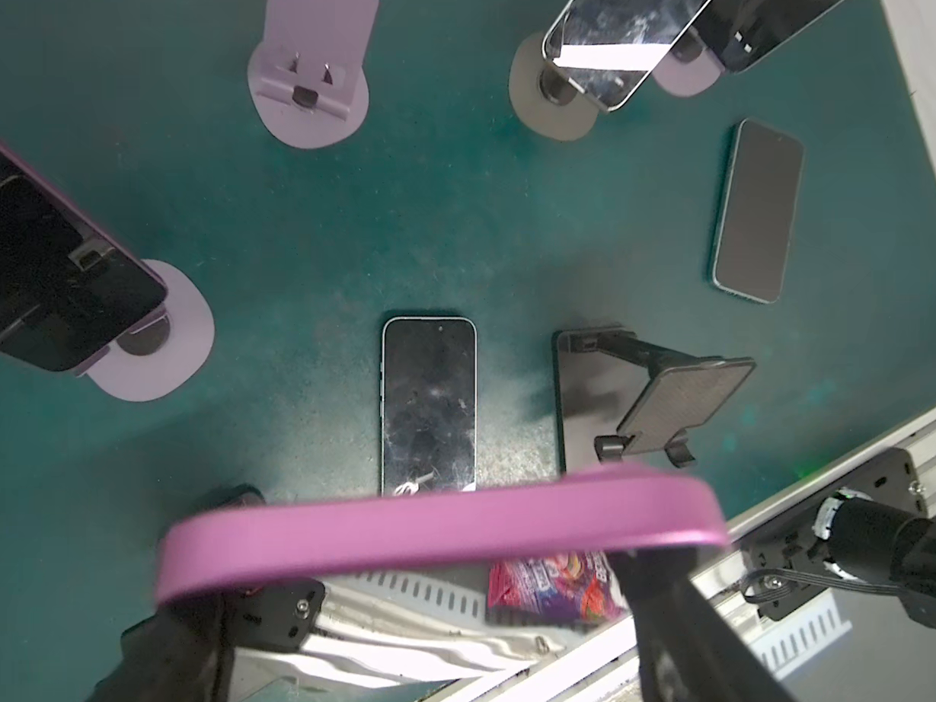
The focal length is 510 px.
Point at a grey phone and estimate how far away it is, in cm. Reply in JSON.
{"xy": [760, 196], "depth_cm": 45.9}
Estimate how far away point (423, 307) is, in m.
0.384
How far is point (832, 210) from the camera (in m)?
0.484
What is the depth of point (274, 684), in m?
0.343
